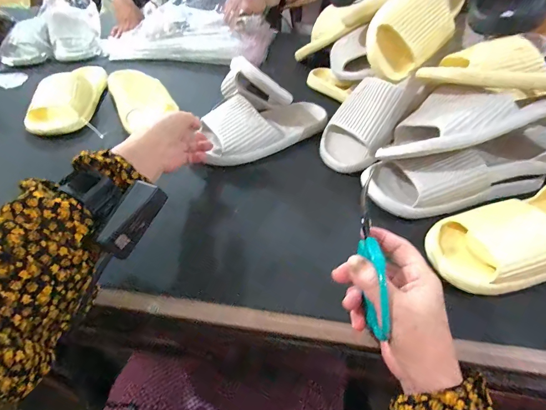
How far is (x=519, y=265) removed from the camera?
0.325 metres

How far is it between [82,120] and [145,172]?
0.998 ft

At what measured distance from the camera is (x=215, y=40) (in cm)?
82.3

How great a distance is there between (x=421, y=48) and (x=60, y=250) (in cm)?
51.6

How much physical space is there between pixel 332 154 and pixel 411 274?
27.4cm

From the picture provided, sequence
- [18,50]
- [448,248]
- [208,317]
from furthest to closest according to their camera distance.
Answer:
1. [18,50]
2. [448,248]
3. [208,317]

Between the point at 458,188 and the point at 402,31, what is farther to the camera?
the point at 402,31

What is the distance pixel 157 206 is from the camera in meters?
0.295

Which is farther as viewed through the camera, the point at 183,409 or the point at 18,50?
the point at 18,50

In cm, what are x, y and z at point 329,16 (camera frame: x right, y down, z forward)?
(12.3, -40.6, 67.5)

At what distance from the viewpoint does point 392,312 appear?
0.244 meters

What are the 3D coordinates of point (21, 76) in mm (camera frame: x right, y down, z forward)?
(-564, -287, 702)

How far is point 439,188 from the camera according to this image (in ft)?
1.308

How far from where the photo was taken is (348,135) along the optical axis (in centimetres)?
50.5

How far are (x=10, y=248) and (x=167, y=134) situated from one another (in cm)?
19.2

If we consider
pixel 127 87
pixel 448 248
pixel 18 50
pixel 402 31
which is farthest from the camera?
pixel 18 50

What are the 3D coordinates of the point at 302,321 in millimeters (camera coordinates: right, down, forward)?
(31, 122, 328)

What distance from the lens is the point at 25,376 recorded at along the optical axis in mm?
222

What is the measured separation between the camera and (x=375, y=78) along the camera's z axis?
47.7cm

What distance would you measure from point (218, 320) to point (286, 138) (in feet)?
1.035

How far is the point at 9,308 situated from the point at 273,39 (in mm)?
947

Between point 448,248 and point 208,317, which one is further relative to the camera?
point 448,248

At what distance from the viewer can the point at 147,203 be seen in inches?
11.30
